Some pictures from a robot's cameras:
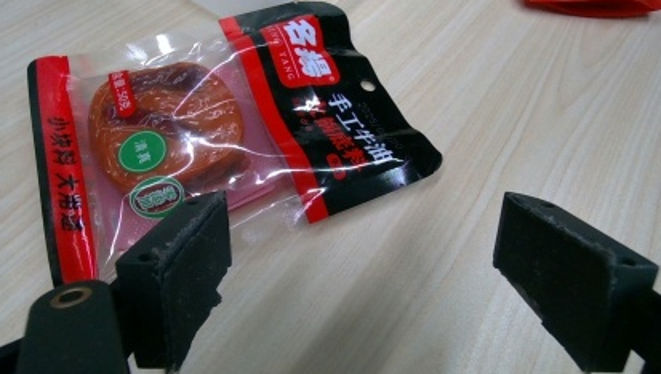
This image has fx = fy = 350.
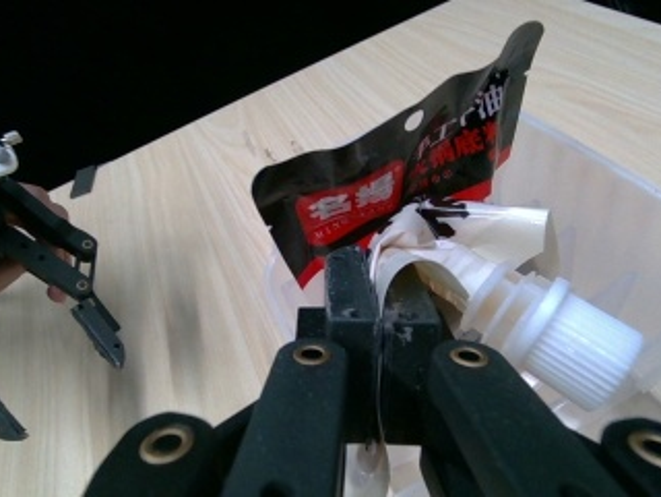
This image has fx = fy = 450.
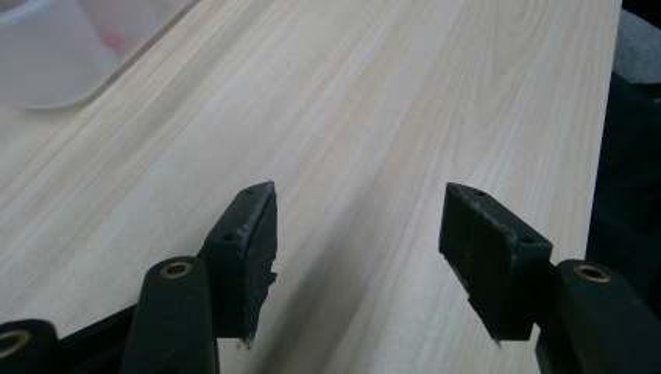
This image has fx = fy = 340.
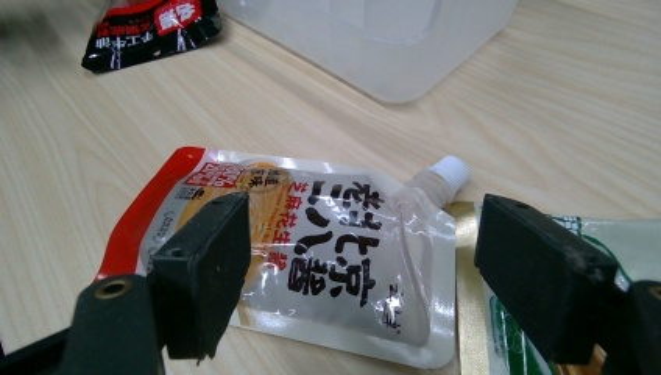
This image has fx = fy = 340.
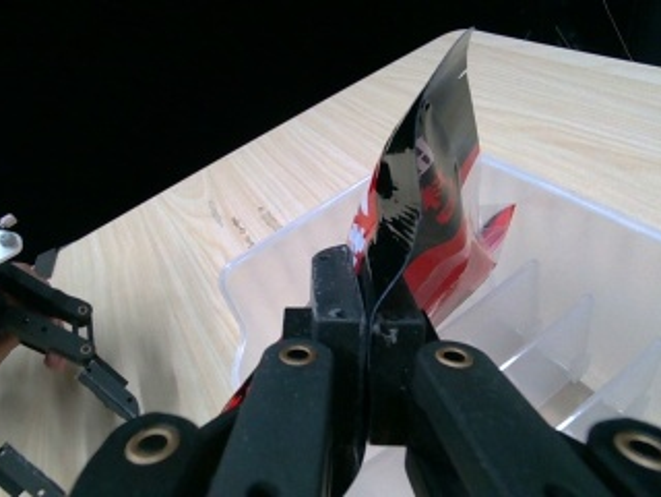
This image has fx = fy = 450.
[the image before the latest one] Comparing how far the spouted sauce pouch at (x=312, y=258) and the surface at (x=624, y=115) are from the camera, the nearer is the spouted sauce pouch at (x=312, y=258).
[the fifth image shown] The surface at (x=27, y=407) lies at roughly 294 mm from the camera.
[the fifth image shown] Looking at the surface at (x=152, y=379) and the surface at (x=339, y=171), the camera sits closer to the surface at (x=152, y=379).
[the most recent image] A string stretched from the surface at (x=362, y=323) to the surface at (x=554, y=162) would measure 296 mm.
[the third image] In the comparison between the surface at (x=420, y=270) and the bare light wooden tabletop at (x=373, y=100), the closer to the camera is the surface at (x=420, y=270).
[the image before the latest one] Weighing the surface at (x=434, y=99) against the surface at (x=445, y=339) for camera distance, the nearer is the surface at (x=445, y=339).
